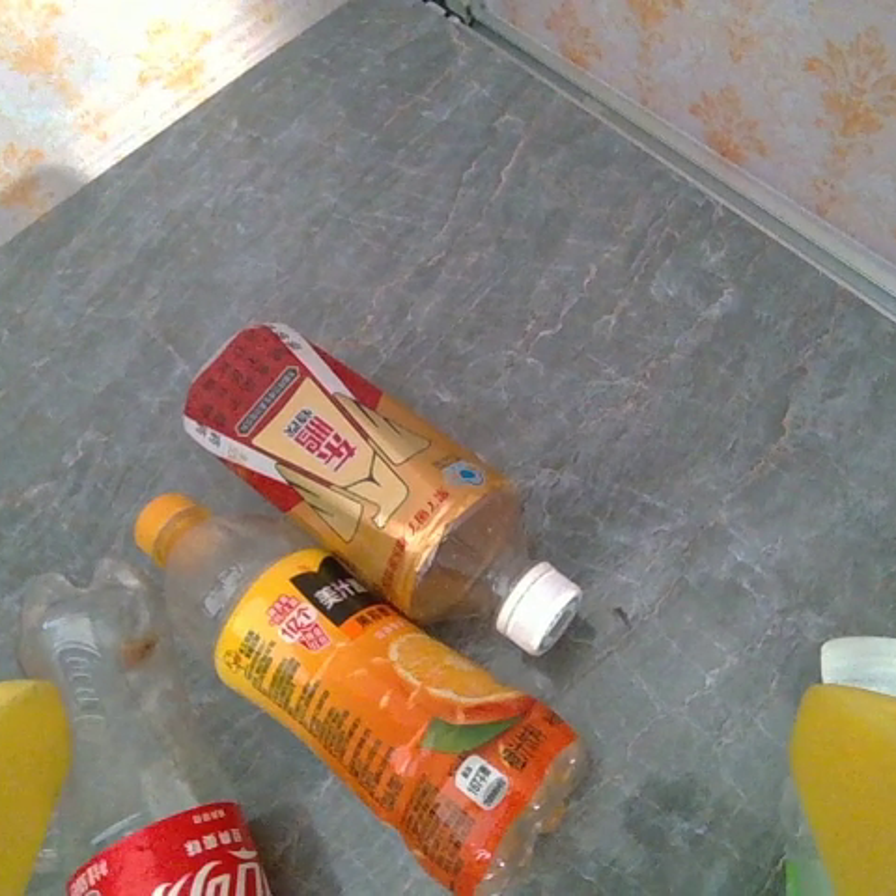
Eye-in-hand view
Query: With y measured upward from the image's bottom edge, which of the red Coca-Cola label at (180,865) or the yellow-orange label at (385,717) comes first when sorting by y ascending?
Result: the red Coca-Cola label
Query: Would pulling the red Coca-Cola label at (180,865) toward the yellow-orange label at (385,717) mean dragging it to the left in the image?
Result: no
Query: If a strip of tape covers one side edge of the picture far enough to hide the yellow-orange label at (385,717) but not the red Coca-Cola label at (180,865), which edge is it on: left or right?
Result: right
